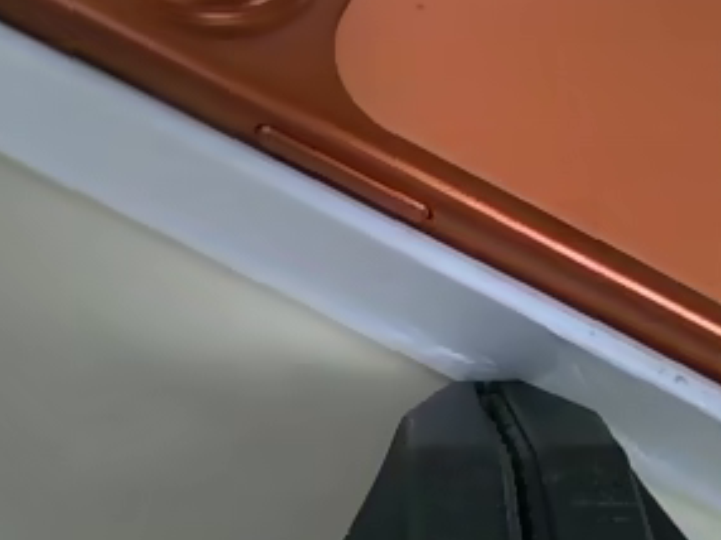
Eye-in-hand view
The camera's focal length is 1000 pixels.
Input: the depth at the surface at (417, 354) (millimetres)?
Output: roughly 97 mm
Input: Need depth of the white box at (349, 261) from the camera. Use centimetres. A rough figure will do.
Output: roughly 9 cm
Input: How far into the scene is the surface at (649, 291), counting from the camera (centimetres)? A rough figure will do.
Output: roughly 8 cm
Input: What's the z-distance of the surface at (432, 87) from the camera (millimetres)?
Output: roughly 87 mm
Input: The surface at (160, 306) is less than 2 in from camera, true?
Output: no
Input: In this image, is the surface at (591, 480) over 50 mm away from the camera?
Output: yes
